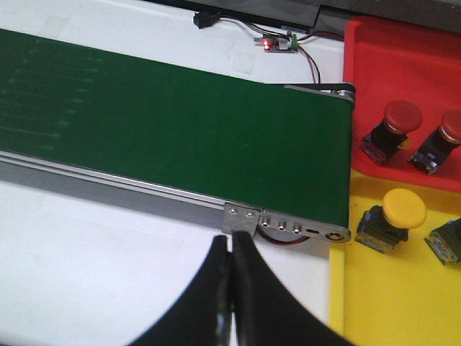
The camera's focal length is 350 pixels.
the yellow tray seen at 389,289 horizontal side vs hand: right
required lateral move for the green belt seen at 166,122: left
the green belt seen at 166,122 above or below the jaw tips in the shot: above
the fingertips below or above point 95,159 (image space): below
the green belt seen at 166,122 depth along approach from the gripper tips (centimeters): 24.6
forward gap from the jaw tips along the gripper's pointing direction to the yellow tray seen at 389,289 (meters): 0.188
